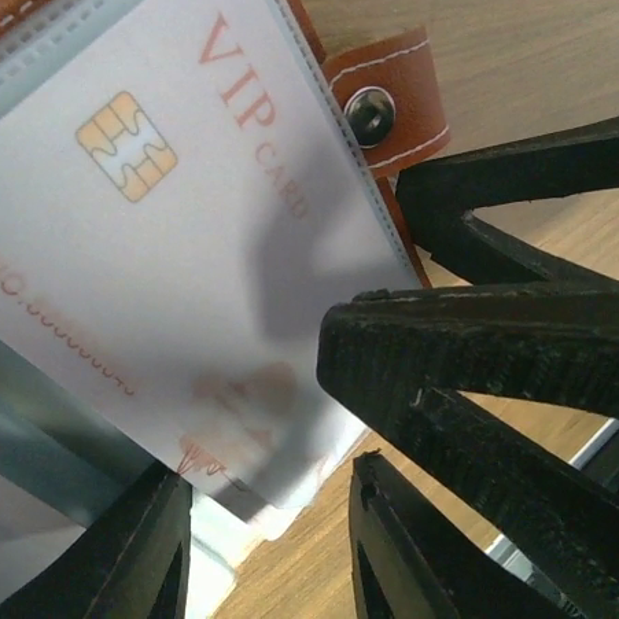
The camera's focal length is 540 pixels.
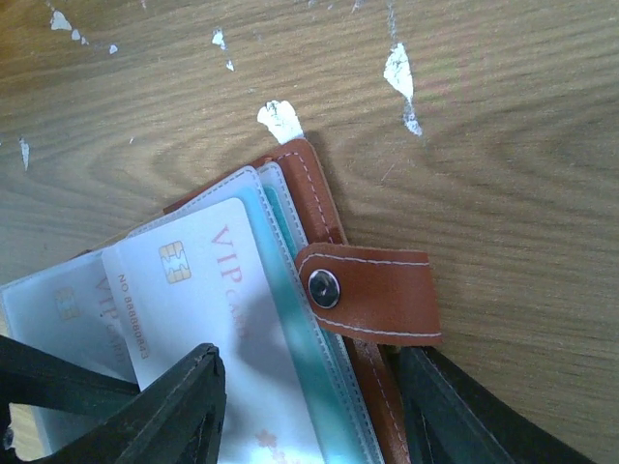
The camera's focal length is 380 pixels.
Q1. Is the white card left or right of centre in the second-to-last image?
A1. left

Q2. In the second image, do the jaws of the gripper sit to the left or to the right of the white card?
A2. right

